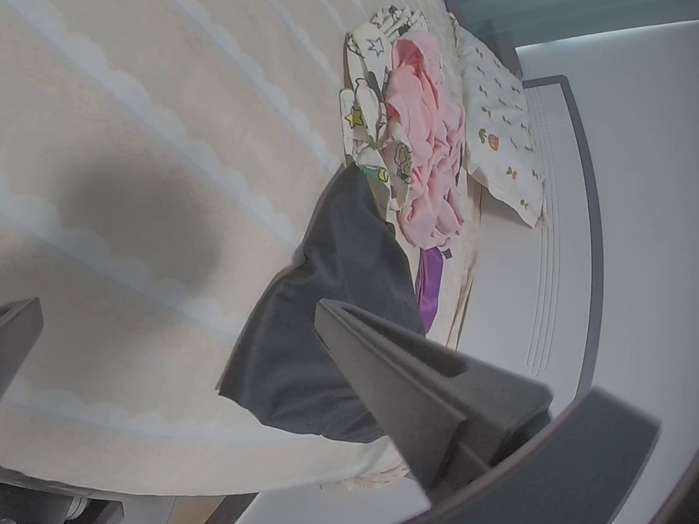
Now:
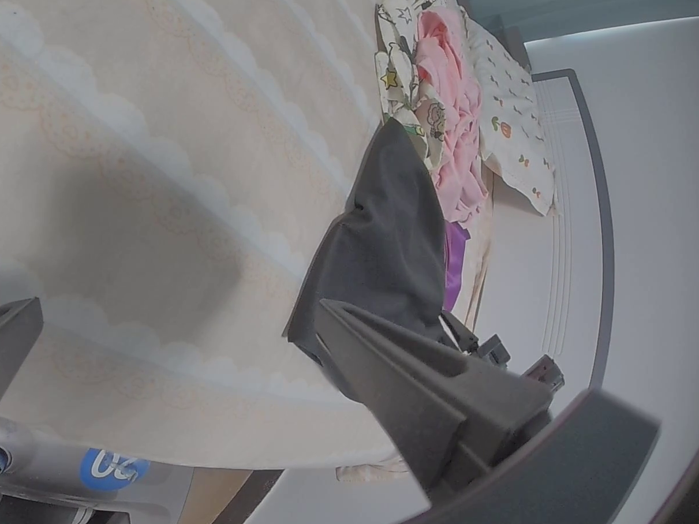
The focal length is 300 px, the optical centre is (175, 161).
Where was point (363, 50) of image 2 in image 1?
[326, 90]
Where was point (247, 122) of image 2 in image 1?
[174, 198]
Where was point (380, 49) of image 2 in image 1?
[346, 86]
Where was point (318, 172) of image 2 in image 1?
[259, 233]
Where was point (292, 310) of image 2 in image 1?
[226, 367]
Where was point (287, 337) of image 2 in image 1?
[219, 391]
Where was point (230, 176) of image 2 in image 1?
[152, 255]
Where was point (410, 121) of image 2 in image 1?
[374, 163]
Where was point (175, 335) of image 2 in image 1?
[100, 396]
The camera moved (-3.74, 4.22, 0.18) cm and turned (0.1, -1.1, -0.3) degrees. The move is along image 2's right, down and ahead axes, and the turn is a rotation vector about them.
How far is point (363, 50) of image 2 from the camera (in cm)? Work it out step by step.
Same point in image 1: (326, 90)
Lens distortion: too large to triangulate
Depth by eye ≈ 24.8 cm
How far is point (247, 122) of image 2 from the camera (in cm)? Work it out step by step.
Same point in image 1: (174, 198)
Lens distortion: small
With the camera's turn undone = (174, 198) rotated by (-0.1, 1.1, 0.3) degrees = (180, 199)
Parallax in y = 199 - 122 = 77 px
Pixels from centre = 199 - 161 = 38 px
Depth = (focal length · move down - pixels from centre · move ahead) / parallax = (300 · 4.22 - 38 · 0.18) / 77 = (1266 - 6.84) / 77 = 1259.16 / 77 = 16.4 cm
